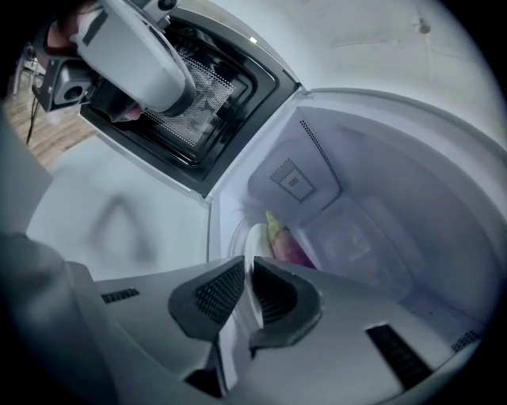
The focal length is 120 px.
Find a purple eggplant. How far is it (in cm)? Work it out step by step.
Position in the image: (287, 244)
Opposite edges: (272, 252), (294, 237)
Span in the image = sqrt((294 - 272)**2 + (252 - 237)**2) = 27 px
Actual span ~ 3.3 cm
Depth = focal length * actual span / span in the image = 120 * 3.3 / 27 = 14.7 cm
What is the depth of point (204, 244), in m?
0.175
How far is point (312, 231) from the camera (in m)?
0.314
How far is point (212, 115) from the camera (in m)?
0.150
